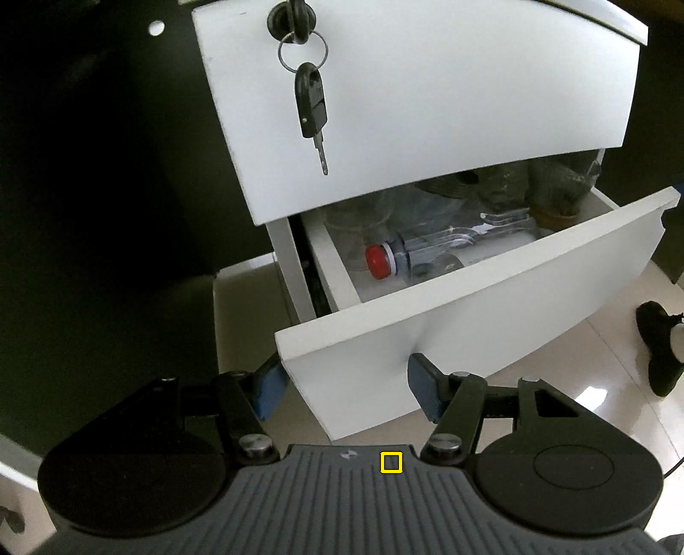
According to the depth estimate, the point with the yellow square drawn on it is 55 mm from the camera.
